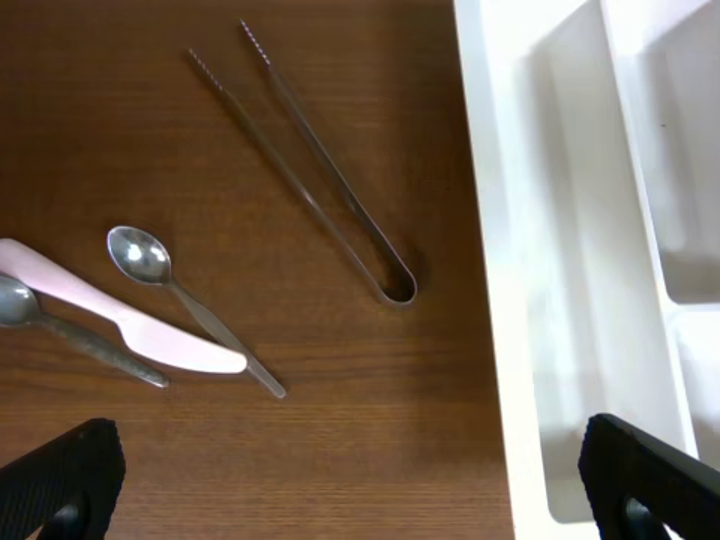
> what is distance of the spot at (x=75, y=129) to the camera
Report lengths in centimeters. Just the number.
32
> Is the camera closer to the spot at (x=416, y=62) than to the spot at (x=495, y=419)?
no
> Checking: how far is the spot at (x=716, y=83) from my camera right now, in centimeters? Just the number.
31
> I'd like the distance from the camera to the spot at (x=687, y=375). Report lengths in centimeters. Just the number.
29
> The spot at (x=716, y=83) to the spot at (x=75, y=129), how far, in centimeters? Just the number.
41
